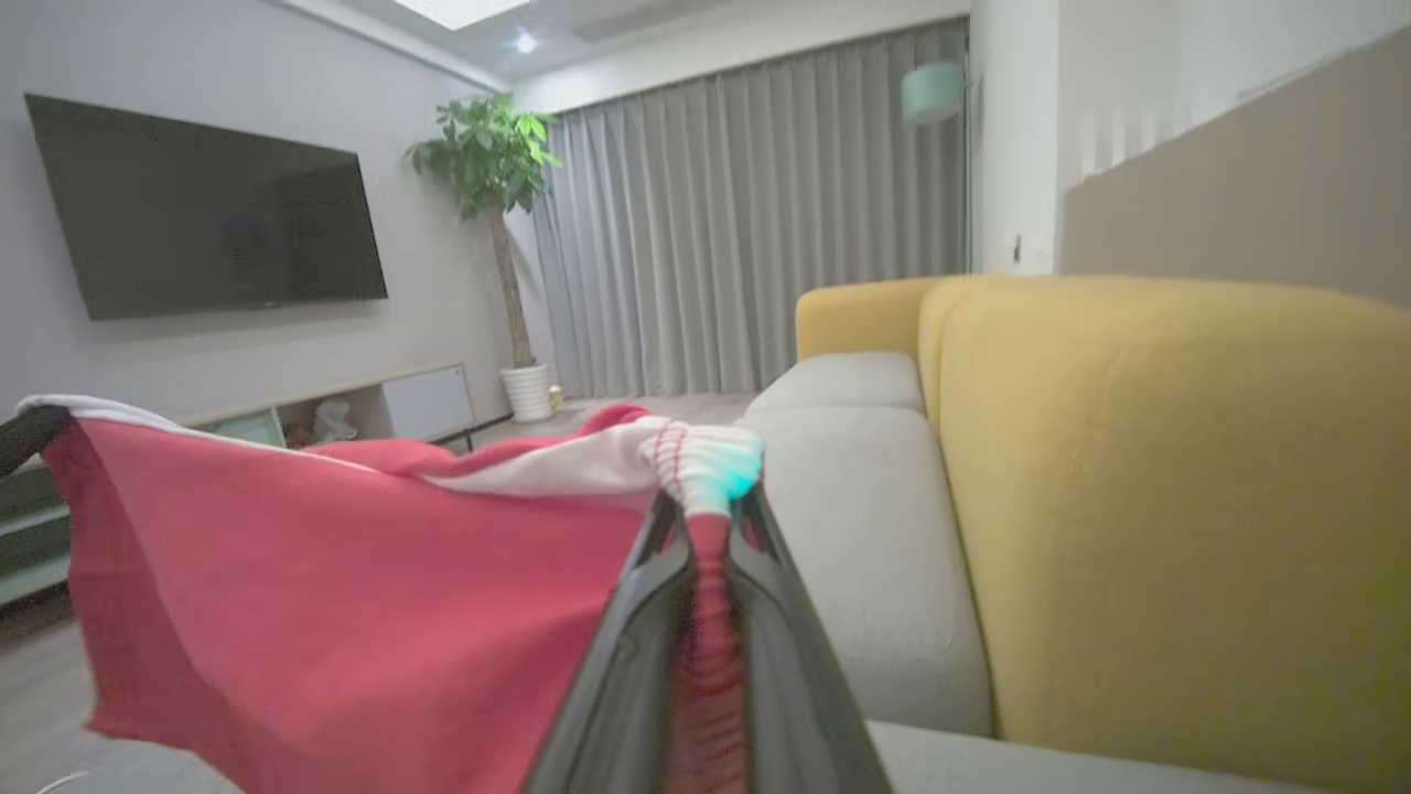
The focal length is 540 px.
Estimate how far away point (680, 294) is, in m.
3.936
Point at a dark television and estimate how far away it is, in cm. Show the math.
Location: (211, 222)
Edges: (200, 123), (215, 313)
Span in pixels = sqrt((215 - 200)**2 + (313 - 123)**2) = 191 px
Real span ~ 75.1 cm
Distance = focal length * real span / span in pixels = 540 * 75.1 / 191 = 212.3 cm
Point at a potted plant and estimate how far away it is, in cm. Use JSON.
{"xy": [491, 165], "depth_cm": 322.5}
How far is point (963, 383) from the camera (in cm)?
93.8
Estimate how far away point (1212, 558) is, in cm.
38.1
